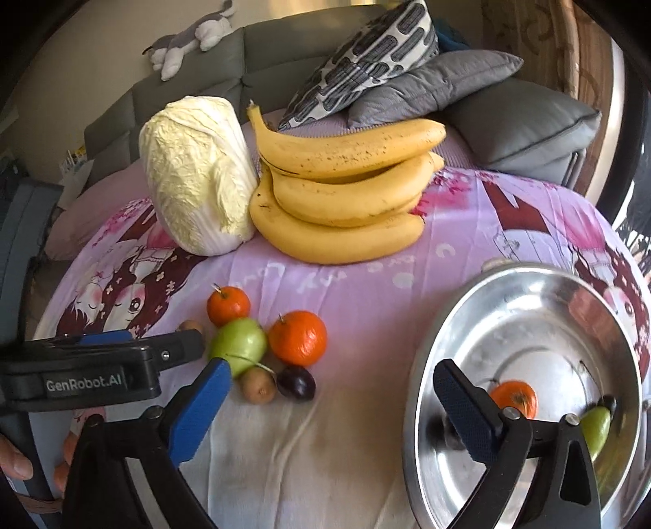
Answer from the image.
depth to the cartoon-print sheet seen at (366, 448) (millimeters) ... 133
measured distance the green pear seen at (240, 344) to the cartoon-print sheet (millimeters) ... 108
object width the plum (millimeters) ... 27
